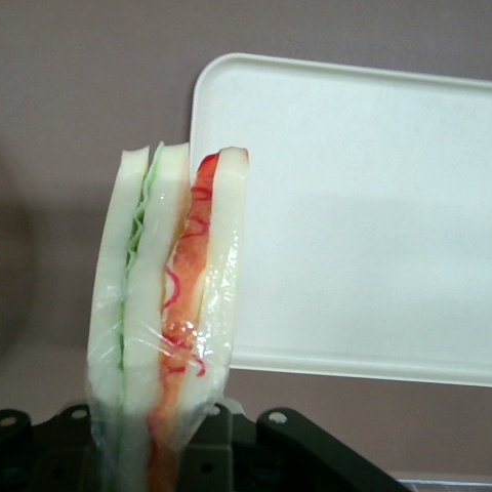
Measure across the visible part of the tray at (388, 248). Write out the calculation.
True size ≈ 27.4 cm
Edges: (354, 375), (375, 70)
Size in pixels = √((375 − 354)² + (375 − 70)²) = 306 px
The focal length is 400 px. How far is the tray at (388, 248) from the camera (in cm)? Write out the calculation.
Depth = focal length × true size ÷ size in pixels = 400 × 27.4 ÷ 306 = 35.8 cm
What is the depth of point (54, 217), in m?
0.345
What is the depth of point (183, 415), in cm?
12.0
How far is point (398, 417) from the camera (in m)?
0.397
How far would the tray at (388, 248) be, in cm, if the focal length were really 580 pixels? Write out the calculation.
Depth = focal length × true size ÷ size in pixels = 580 × 27.4 ÷ 306 = 51.9 cm
